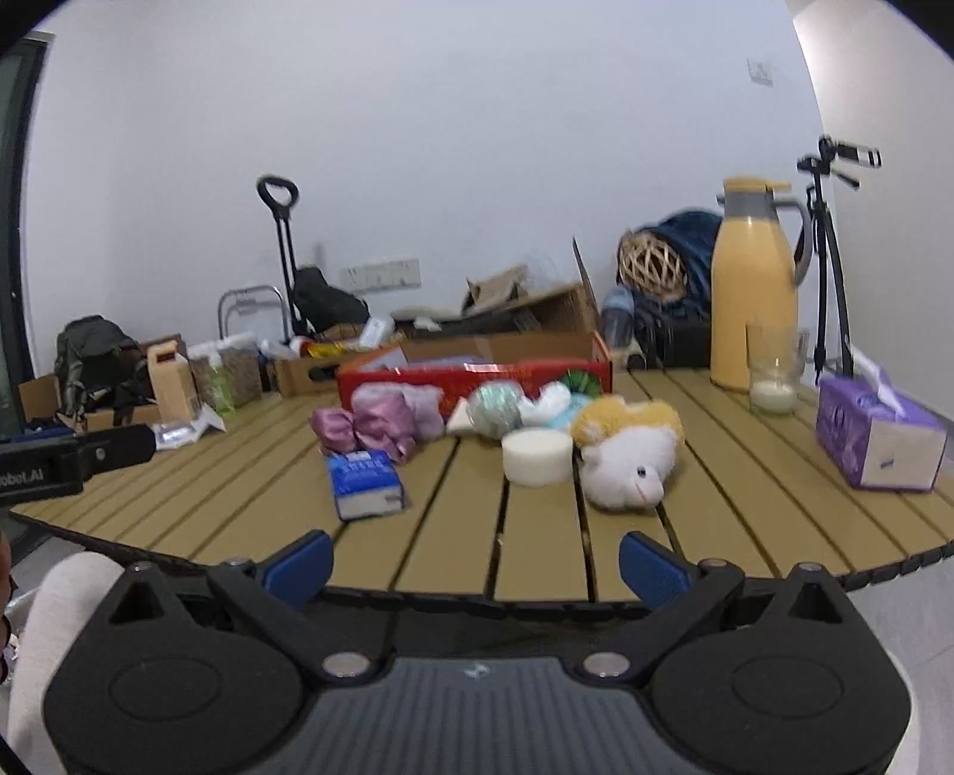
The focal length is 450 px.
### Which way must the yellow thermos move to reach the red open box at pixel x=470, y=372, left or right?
left

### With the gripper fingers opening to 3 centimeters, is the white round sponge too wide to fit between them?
yes

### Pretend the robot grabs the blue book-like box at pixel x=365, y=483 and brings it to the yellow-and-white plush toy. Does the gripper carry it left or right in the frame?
right

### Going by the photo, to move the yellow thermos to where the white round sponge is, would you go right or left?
left

